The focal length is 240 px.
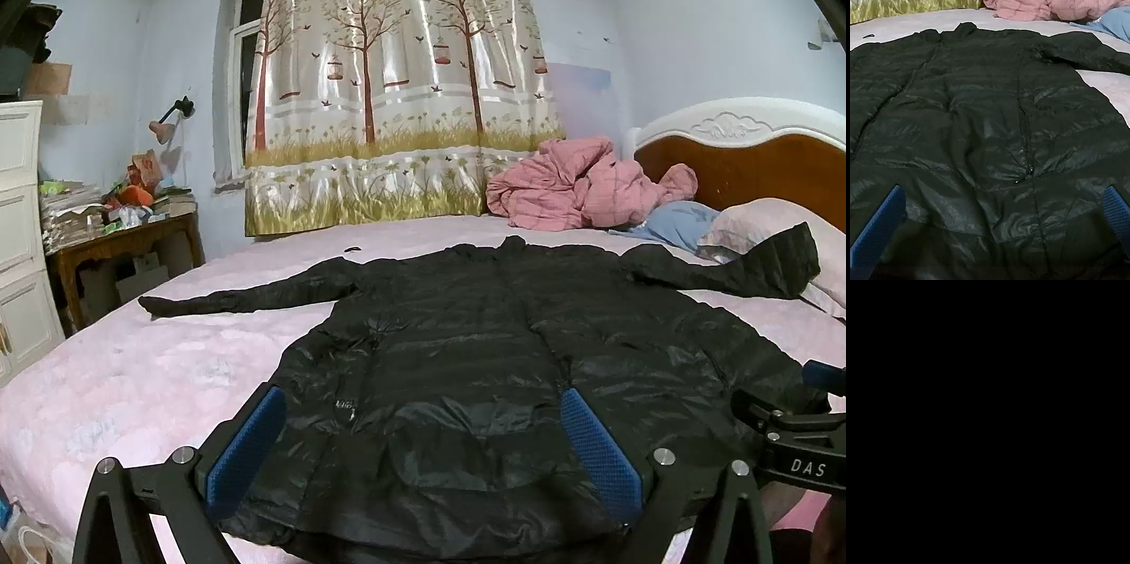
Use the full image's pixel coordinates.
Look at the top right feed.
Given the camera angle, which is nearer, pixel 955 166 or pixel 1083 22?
pixel 955 166

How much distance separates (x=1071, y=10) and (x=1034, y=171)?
90.3 cm

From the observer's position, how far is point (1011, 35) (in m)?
0.599

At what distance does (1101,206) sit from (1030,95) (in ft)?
0.658

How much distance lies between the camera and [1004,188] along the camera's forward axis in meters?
0.195

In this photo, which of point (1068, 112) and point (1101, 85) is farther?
point (1101, 85)

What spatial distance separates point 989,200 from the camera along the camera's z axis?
0.182m

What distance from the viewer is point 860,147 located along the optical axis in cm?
21.4

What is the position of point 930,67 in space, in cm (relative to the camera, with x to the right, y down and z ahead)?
(-11.4, -13.4, 42.6)

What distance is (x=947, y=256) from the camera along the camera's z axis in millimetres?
136

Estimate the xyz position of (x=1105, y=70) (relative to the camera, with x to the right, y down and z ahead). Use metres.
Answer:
(0.237, -0.139, 0.433)

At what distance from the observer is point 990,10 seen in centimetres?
120.1

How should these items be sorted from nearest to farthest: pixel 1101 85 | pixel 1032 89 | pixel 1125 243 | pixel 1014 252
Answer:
pixel 1125 243, pixel 1014 252, pixel 1032 89, pixel 1101 85

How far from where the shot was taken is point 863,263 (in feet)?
0.233

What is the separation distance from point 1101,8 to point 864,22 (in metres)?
1.374

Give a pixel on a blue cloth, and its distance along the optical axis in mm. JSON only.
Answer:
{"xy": [1121, 20], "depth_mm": 696}

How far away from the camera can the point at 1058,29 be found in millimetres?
803

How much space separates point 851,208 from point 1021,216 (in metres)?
0.129
